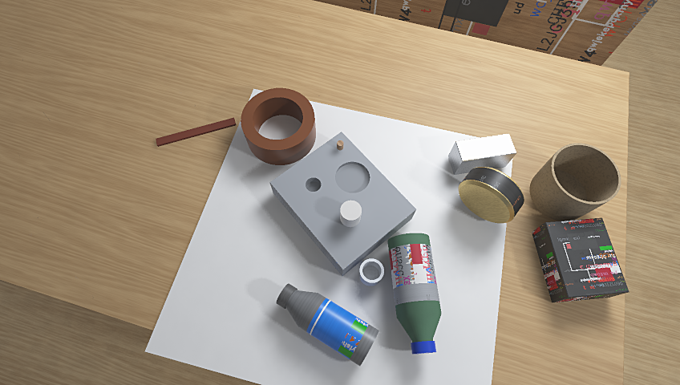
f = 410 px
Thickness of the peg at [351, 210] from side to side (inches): 1.1
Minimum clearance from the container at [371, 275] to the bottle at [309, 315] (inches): 1.8
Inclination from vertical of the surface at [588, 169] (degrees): 2
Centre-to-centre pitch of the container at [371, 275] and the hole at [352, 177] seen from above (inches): 5.3
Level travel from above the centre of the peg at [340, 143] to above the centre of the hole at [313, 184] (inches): 2.8
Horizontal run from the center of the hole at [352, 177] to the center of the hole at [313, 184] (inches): 2.3
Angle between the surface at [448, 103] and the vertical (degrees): 90
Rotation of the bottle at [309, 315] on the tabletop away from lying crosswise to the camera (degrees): 31
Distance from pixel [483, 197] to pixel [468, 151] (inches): 3.1
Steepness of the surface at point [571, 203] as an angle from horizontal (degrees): 90
